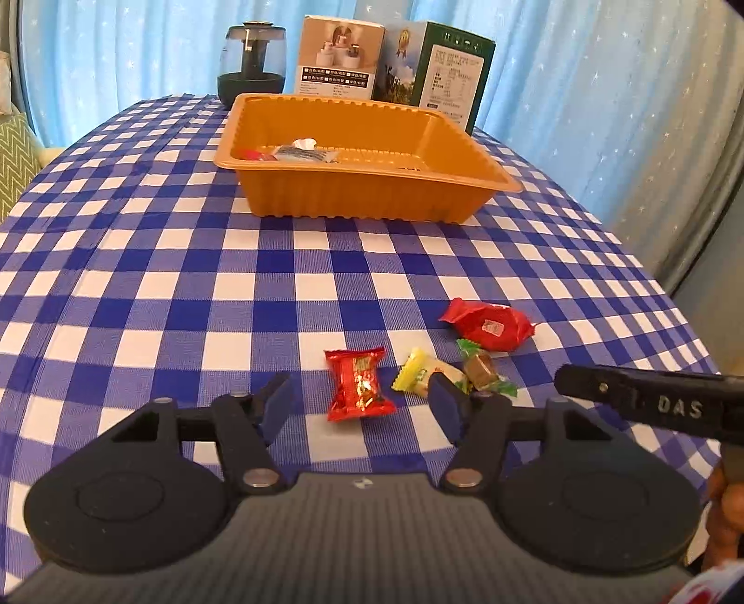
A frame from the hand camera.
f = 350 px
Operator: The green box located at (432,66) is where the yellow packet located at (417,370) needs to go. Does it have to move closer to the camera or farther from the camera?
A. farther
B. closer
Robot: A.
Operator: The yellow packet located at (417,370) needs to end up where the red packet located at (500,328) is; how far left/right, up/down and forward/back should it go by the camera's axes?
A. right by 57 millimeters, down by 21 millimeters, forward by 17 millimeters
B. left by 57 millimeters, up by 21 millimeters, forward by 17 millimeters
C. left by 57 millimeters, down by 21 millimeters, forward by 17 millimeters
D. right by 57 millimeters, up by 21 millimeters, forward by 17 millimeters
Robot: D.
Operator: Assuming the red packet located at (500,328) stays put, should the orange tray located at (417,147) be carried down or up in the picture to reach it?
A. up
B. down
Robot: B.
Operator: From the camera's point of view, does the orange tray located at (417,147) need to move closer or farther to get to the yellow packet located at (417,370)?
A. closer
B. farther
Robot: A.
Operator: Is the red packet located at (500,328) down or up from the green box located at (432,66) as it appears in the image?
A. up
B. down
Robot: B.
